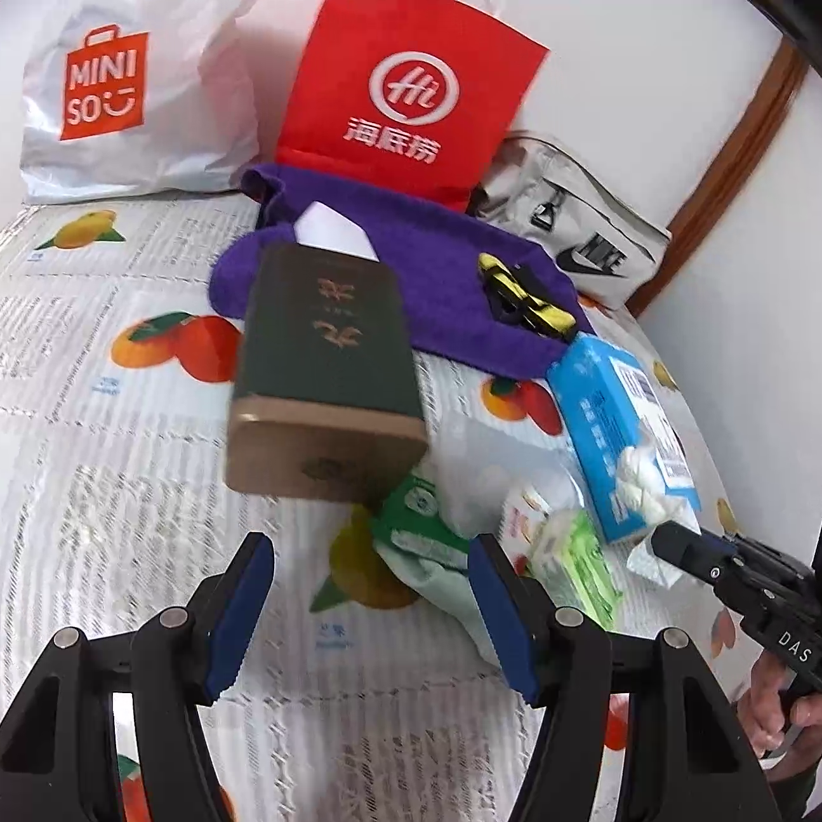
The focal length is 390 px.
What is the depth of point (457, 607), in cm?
16.0
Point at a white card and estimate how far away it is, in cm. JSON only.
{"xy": [332, 231], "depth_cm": 24.3}
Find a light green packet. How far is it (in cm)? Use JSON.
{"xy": [574, 559], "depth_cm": 15.8}
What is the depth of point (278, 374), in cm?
14.1
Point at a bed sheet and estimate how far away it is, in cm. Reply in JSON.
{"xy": [59, 444], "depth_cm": 14.9}
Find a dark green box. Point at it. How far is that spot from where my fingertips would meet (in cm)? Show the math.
Where the fingertips would meet: pixel (370, 542), depth ~ 13.1 cm
Dark green box: pixel (327, 355), depth ~ 15.4 cm
Ahead = object depth - fingertip depth = 15.4 - 13.1 = 2.3 cm
Right of the fingertips ~ -1.7 cm
Down from the fingertips ~ -6.9 cm
Distance = sqrt(ahead**2 + right**2 + down**2) = sqrt(2.3**2 + (-1.7)**2 + (-6.9)**2) = 7.5 cm
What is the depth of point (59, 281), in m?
0.196
